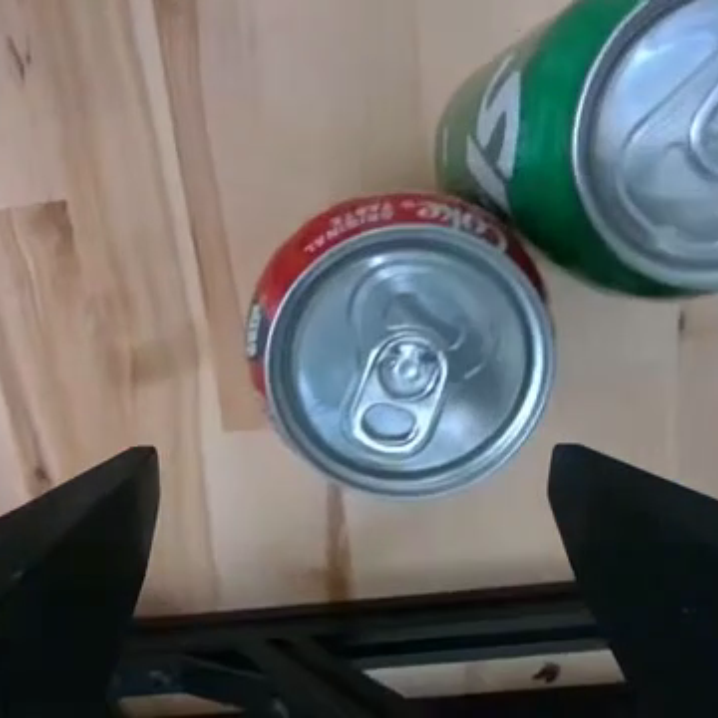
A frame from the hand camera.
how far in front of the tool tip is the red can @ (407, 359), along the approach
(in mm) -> 18
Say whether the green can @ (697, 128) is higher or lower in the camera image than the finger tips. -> higher
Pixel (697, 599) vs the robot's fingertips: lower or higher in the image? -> lower
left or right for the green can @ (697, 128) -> right
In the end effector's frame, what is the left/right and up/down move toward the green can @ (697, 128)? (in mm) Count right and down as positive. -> 57, -56
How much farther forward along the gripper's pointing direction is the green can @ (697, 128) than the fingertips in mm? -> 19
